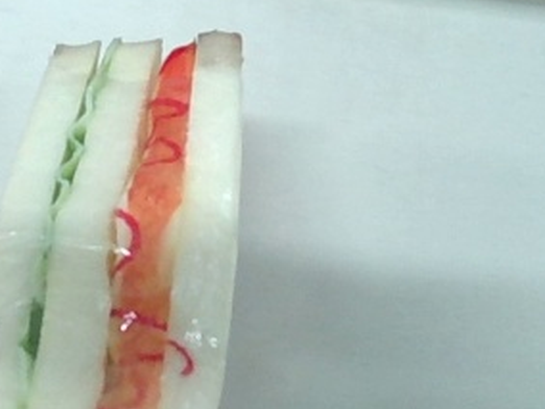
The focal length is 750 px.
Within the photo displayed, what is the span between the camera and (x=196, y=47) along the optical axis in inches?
7.44

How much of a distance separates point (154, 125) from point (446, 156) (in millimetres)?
147

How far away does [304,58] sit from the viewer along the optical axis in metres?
0.275

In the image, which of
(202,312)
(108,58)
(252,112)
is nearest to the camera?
(202,312)

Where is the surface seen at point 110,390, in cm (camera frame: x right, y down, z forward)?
(-2.9, 3.3, 12.7)

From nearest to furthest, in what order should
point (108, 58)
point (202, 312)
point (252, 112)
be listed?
1. point (202, 312)
2. point (108, 58)
3. point (252, 112)

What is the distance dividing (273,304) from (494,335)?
0.085 m

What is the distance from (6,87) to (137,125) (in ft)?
0.378

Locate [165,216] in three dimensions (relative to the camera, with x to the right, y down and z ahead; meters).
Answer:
(-0.022, 0.002, 0.152)

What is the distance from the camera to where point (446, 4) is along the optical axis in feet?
0.920

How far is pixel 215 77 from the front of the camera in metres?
0.182

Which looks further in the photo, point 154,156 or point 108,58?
point 108,58

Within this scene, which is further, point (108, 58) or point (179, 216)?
point (108, 58)

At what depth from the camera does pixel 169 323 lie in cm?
13.7

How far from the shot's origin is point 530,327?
300 millimetres

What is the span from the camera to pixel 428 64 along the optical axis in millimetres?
282

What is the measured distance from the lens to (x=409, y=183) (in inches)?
11.26

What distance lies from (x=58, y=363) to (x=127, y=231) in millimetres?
32

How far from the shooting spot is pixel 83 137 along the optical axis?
6.60 inches

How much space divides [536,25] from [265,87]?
0.097 meters

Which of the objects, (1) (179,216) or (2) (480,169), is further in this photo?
(2) (480,169)

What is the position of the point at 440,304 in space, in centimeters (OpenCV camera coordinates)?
(6.2, 3.8, 29.3)

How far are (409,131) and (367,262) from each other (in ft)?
0.163
